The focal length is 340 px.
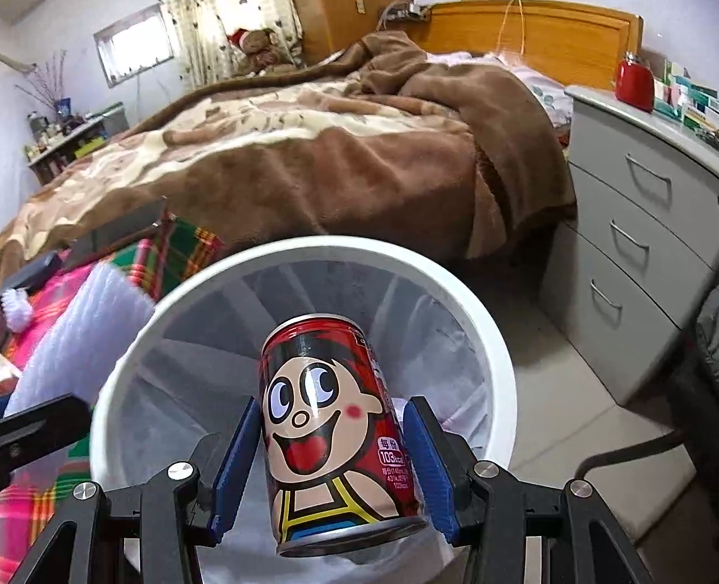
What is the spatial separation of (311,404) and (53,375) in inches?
3.96

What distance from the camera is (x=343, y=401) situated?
0.100m

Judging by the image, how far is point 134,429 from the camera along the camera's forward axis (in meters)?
0.163

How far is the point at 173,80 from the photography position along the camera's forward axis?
185.8 cm

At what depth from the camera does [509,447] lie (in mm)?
120

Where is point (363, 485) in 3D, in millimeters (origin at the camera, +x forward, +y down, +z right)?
(81, 52, 2)

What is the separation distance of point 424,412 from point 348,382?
0.026 metres

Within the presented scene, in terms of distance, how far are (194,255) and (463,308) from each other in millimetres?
336

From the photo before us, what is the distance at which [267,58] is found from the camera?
1.899 metres

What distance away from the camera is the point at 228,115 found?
3.143ft

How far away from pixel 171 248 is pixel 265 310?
6.96 inches

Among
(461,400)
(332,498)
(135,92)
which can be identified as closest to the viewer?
(332,498)

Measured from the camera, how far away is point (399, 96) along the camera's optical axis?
28.64 inches

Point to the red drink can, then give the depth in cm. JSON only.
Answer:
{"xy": [331, 424], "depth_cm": 9.4}

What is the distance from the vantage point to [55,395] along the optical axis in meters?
0.084

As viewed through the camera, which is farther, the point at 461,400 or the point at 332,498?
the point at 461,400

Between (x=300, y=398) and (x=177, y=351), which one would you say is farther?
(x=177, y=351)

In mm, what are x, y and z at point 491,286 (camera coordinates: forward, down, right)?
(889, -21, 366)
